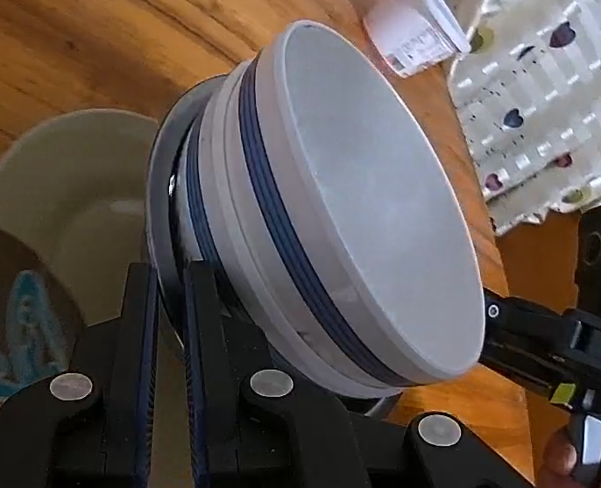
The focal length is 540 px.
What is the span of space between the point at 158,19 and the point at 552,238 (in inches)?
46.23

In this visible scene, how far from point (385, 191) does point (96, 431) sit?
13.7 centimetres

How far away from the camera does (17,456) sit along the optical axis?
0.062 m

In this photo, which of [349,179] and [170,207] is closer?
[170,207]

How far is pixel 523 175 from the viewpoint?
117.1 centimetres

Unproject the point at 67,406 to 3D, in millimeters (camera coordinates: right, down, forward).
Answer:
(-33, 26, 73)

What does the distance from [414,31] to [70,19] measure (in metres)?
0.414

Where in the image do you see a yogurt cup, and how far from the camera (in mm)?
[413, 31], 547 mm

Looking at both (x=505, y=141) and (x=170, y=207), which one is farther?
(x=505, y=141)

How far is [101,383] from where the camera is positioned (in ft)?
0.264

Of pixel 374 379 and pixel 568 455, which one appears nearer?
pixel 374 379

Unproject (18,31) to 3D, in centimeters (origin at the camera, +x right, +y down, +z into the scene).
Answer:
(-12.5, -9.4, 20.3)

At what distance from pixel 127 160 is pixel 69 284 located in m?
0.057

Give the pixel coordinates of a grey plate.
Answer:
(41, 219)

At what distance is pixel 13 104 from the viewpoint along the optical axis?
0.191 meters

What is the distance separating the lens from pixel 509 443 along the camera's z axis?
0.497 metres

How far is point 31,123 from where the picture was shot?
19.6cm

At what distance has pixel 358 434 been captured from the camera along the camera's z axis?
83 millimetres

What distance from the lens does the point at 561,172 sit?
1.122 m
